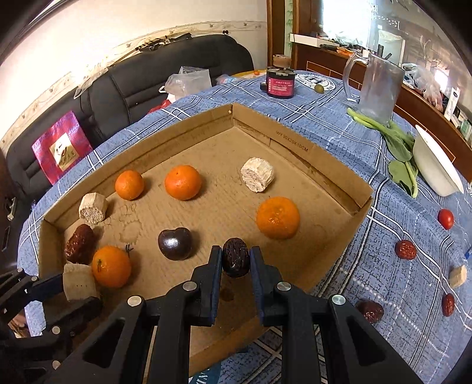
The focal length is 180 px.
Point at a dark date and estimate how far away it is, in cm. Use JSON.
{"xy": [235, 261], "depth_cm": 11.7}
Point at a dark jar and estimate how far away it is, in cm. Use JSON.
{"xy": [280, 83], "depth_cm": 28.1}
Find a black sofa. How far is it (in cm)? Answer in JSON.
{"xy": [147, 88], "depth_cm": 76.4}
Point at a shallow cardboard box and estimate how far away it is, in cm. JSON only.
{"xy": [295, 141], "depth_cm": 17.1}
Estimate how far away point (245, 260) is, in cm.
11.9
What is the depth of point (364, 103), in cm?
24.2
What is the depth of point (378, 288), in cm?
10.7
